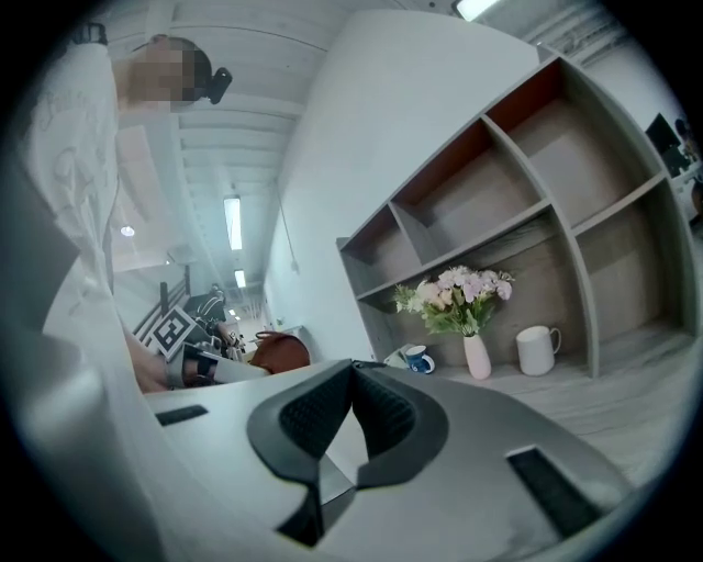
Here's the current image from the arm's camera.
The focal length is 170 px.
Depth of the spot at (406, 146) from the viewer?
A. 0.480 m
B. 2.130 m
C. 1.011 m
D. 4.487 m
A.
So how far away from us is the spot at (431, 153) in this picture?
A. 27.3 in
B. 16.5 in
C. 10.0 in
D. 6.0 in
B.
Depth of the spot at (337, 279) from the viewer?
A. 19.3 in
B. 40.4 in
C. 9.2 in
B.
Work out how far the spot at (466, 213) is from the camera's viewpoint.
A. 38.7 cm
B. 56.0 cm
A.
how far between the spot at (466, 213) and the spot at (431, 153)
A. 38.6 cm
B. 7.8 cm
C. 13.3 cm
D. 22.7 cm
D.
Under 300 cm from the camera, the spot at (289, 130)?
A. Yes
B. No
A.
